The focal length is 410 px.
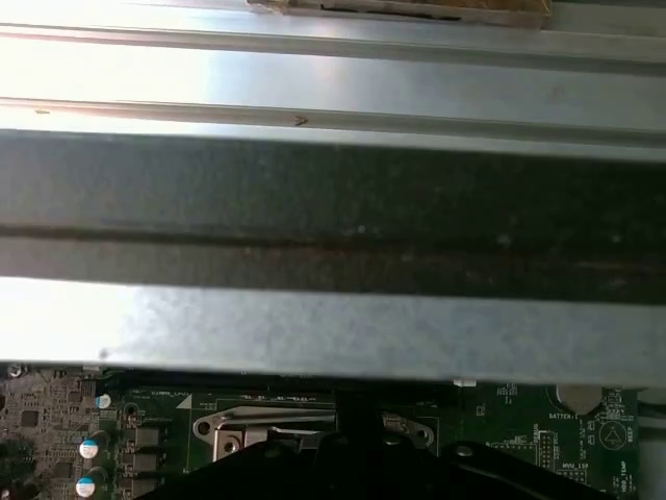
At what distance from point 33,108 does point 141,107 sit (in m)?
0.055

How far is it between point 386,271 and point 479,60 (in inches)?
8.84

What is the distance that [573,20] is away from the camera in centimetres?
22.1

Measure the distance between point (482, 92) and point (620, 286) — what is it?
210mm

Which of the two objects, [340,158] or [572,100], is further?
[572,100]

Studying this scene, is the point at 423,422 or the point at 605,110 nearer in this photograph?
the point at 423,422

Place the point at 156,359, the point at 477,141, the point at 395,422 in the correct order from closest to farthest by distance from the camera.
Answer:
the point at 156,359
the point at 395,422
the point at 477,141

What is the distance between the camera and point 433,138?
0.705ft

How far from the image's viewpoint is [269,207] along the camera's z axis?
0.108 feet

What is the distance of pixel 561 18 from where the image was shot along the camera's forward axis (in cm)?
22.1

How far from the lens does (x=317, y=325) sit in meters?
0.033

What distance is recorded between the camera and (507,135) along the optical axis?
0.215m

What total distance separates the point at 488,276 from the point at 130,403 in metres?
0.184

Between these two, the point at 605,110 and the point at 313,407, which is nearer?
the point at 313,407

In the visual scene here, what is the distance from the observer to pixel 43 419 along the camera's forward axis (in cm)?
17.4

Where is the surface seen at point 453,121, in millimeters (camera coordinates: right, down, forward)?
(64, -70, 215)

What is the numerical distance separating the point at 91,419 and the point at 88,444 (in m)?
0.012

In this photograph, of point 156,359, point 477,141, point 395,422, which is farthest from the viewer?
point 477,141

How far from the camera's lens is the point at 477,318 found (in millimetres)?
34

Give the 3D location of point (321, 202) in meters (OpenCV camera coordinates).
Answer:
(-0.001, -0.004, 0.033)

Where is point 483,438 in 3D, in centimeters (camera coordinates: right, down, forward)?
(6.7, 8.0, 17.9)

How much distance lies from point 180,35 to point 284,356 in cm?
23.4

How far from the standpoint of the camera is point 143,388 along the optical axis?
17.7 cm
